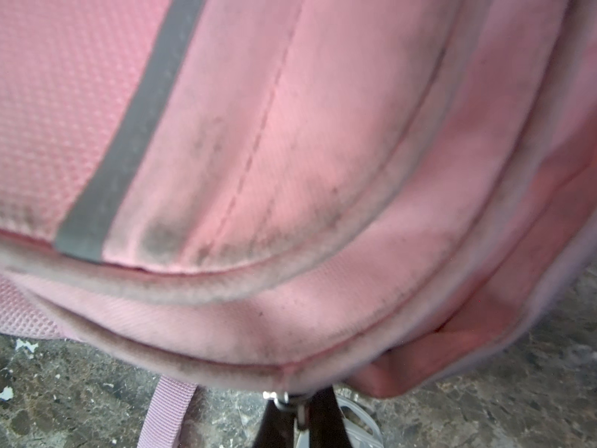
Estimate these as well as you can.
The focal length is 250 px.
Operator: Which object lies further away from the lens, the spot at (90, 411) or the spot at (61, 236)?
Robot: spot at (90, 411)
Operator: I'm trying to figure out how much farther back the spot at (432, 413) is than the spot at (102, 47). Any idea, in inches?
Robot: 2.9
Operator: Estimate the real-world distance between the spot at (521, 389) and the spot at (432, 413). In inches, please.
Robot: 1.7
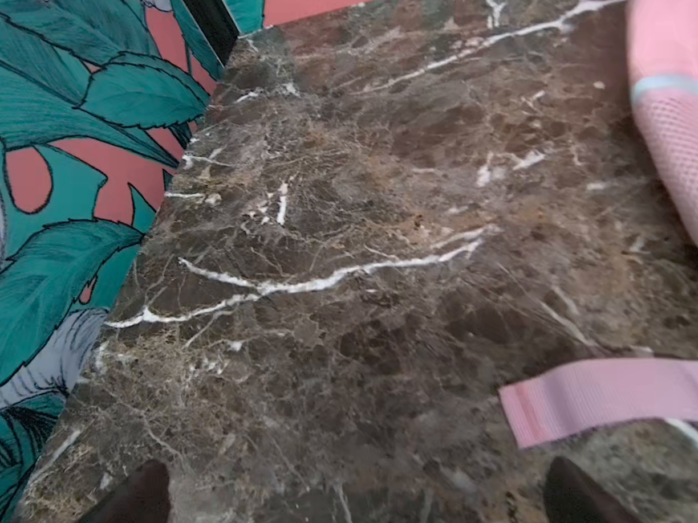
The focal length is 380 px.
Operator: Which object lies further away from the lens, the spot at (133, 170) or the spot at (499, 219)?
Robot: spot at (133, 170)
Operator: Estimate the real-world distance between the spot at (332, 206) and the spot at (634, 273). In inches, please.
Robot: 7.3
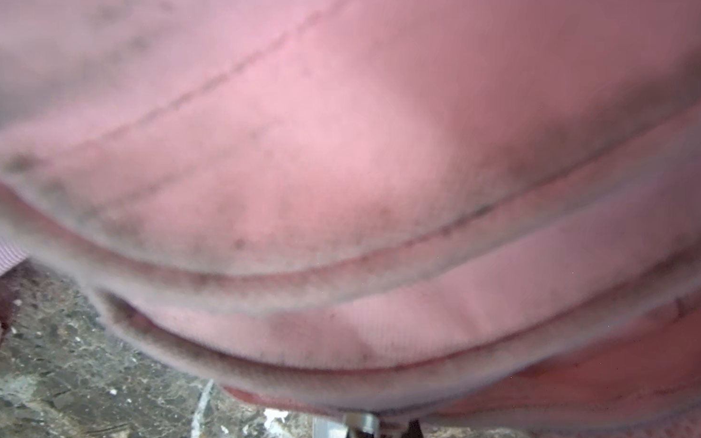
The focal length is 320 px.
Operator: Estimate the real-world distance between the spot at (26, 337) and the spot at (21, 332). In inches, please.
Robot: 0.1
